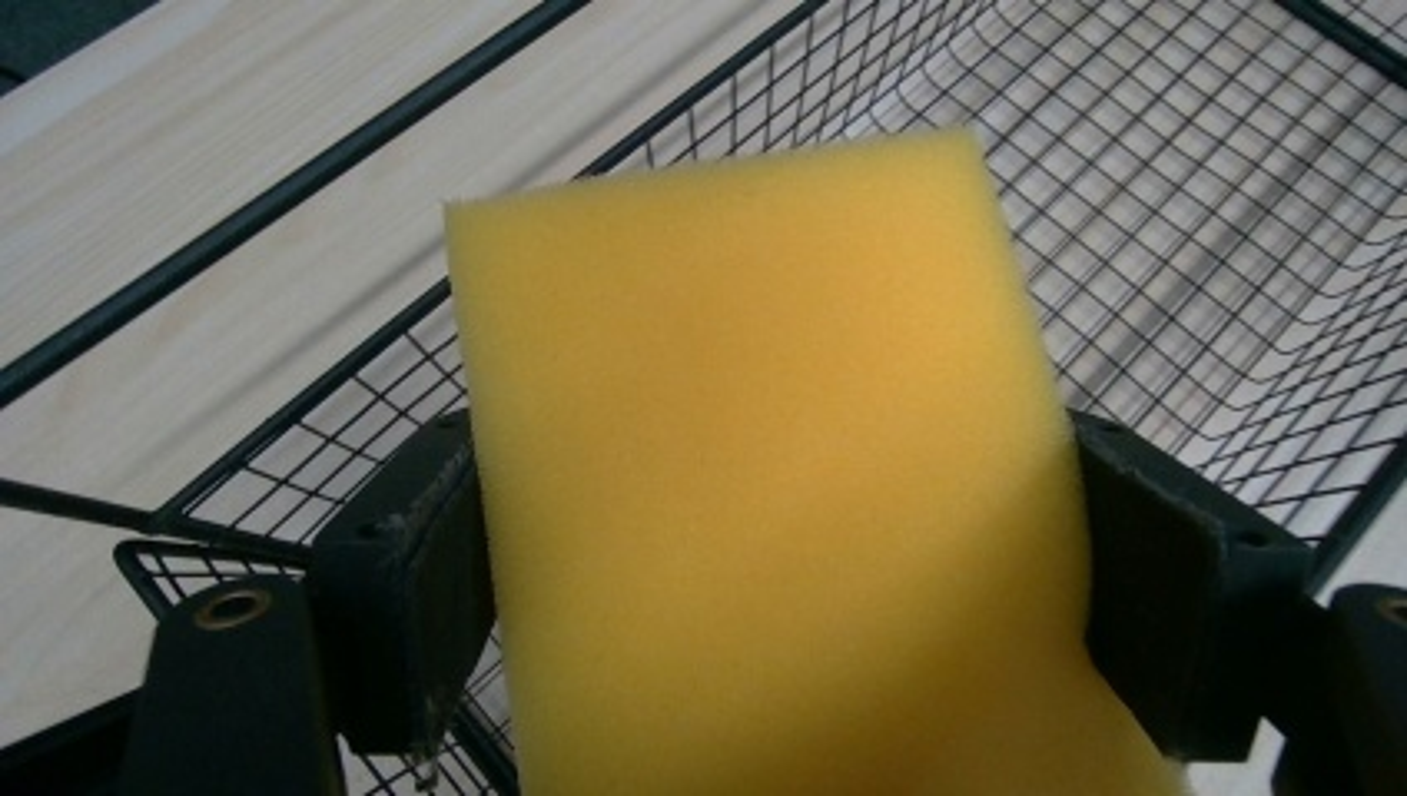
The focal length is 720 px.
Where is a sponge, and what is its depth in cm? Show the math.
Pixel: (778, 472)
Edge pixels: (491, 540), (1073, 459)
Size in pixels = sqrt((1073 - 491)**2 + (540 - 459)**2) = 588 px
True size ~ 6.6 cm
Depth = focal length * true size / size in pixels = 720 * 6.6 / 588 = 8.1 cm
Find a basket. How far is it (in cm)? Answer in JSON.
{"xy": [1189, 124], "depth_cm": 24.2}
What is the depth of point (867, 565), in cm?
7.7
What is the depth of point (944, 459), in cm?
8.0
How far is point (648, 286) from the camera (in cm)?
8.1
